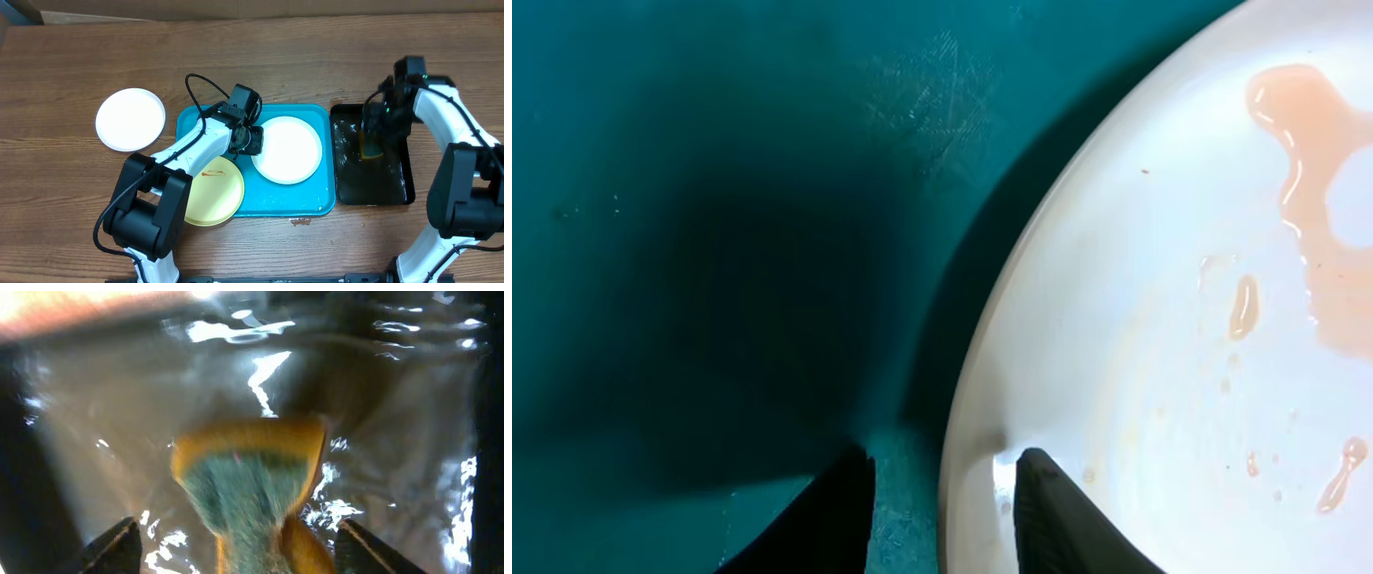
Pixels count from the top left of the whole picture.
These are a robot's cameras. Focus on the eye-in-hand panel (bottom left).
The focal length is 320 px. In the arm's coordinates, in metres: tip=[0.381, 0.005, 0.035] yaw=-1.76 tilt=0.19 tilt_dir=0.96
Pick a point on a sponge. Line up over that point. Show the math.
Sponge: at (255, 474)
Spot straight below the gripper: (254, 467)
Gap right in the image: about 0.004 m
Gap up in the image: about 0.013 m (measured parallel to the ground, though from here the point appears below the landing spot)
Image right, in the arm's axes = (cos(yaw), sin(yaw)) = (cos(-1.76), sin(-1.76)) = (-0.188, -0.982)
Image up, in the arm's axes = (-sin(yaw), cos(yaw)) = (0.982, -0.188)
Move = gap right * image right + gap up * image up = 0.004 * (-0.188, -0.982) + 0.013 * (0.982, -0.188) = (0.012, -0.006) m
Goal = tip + move = (0.381, 0.005) + (0.012, -0.006) = (0.393, -0.001) m
Distance to move = sqrt(0.012^2 + (-0.006)^2) = 0.013 m
Lined up to begin with (within 0.02 m)? 0.013 < 0.02, so yes
